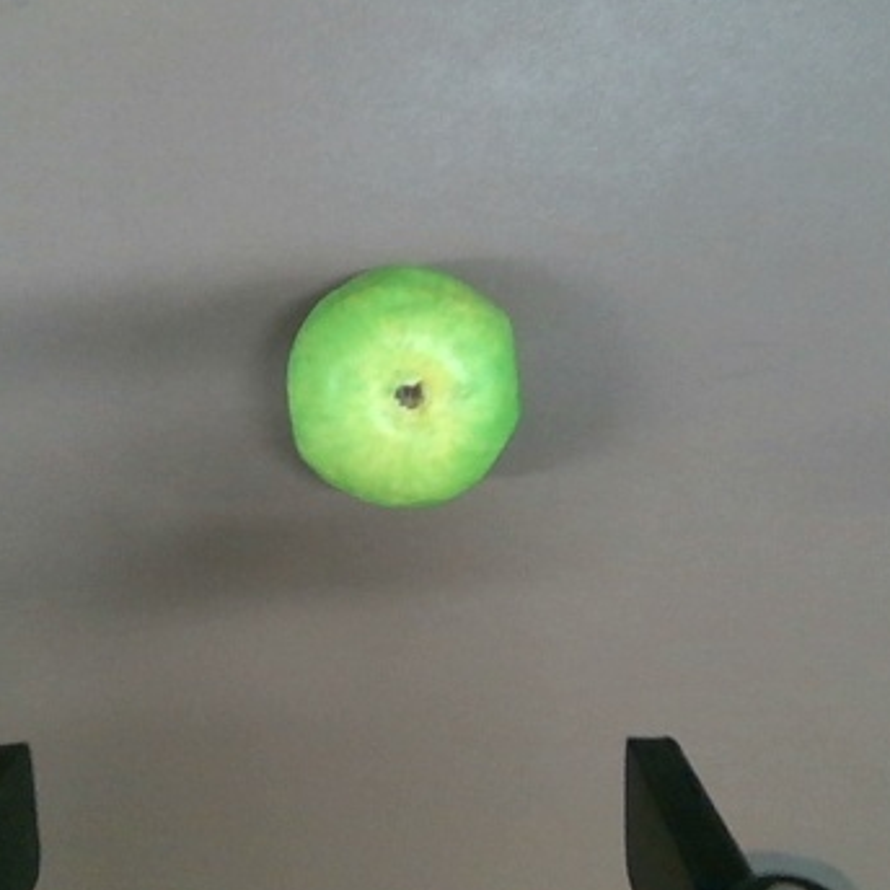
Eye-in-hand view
The apple at (404,353) — how wide is it in reality?
1) 0.101 m
2) 0.071 m

2) 0.071 m

So how far away from us is the apple at (404,353) in this picture?
1) 0.300 m
2) 0.511 m

1) 0.300 m

